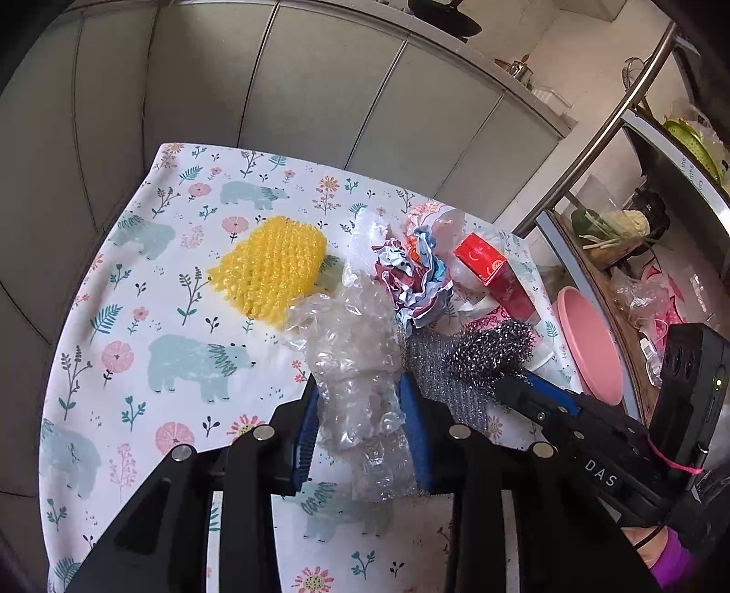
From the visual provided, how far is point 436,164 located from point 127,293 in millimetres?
1060

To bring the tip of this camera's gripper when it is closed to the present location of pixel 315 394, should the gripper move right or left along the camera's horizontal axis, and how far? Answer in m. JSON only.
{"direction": "left", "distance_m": 0.018}

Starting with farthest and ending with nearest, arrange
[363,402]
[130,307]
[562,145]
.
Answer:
[562,145], [130,307], [363,402]

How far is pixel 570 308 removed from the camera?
1.407ft

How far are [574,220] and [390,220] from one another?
530 millimetres

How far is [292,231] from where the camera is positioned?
189 mm

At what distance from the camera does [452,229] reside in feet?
0.71

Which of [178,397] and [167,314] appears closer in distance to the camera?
[178,397]

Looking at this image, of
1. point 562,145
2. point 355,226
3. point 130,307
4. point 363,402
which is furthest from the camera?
point 562,145

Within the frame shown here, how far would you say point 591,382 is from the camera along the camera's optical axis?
279mm

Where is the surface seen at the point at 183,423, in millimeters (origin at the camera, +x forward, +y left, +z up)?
(119, 95, -60)

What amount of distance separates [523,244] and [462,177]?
75.8cm

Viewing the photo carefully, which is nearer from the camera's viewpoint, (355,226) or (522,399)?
(522,399)

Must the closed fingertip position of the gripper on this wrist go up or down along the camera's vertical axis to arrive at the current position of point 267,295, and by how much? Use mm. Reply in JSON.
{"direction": "up", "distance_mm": 43}

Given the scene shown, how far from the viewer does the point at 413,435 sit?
87 mm

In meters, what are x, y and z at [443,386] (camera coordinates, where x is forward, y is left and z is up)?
(0.187, -0.056, -0.053)

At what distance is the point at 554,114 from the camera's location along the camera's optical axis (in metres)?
0.70

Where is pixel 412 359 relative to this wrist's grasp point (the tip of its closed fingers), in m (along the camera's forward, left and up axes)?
(0.056, -0.033, 0.001)

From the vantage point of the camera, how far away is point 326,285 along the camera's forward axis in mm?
207

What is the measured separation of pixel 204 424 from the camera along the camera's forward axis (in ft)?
0.41

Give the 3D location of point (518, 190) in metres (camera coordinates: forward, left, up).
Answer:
(1.055, -0.707, 0.542)

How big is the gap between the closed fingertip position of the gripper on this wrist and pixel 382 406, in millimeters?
19

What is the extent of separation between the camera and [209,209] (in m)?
0.20

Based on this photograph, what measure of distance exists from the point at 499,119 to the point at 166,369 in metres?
1.14

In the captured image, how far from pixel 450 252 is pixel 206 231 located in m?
0.20

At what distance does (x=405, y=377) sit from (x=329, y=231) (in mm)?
167

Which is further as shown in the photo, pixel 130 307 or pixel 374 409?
pixel 130 307
